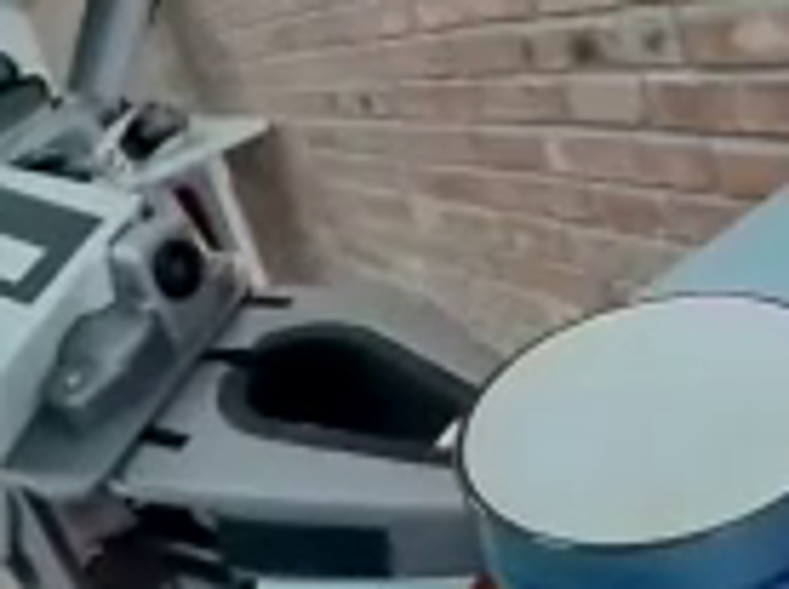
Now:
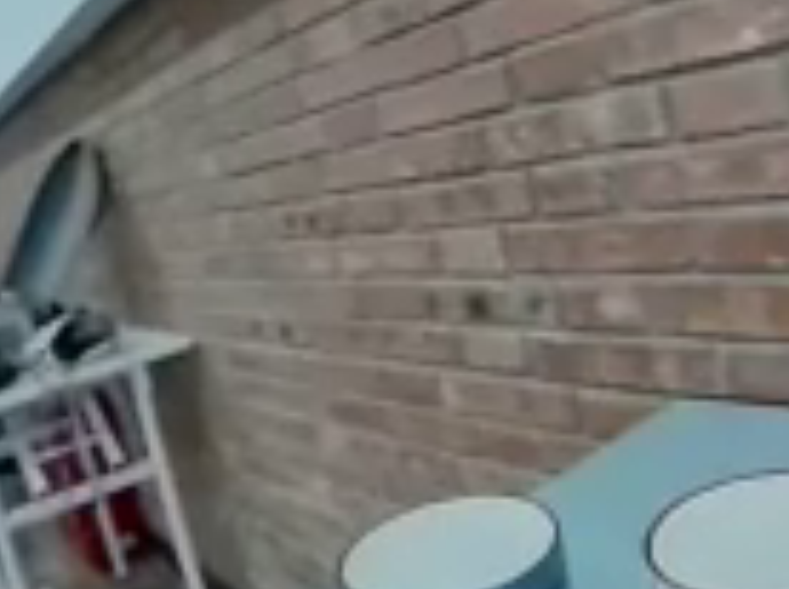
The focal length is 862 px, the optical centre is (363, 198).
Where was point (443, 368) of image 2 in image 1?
[545, 127]
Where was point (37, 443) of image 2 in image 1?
hidden
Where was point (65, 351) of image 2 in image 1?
[136, 149]
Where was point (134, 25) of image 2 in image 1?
out of view
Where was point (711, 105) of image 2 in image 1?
out of view
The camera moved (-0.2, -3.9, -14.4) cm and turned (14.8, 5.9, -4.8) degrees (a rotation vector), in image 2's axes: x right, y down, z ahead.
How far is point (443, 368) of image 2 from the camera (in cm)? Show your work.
Match in image 1: (545, 127)
Lens distortion: small
With the camera's turn undone = (545, 127) rotated by (-14.8, -5.9, 4.8) degrees = (451, 363)
Parallax in x = 451 - 443 = 8 px, too small to triangulate
Estimated depth: about 106.6 cm
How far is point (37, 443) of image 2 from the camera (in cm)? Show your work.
Match in image 1: hidden, so can't triangulate
Estimated depth: about 162.4 cm
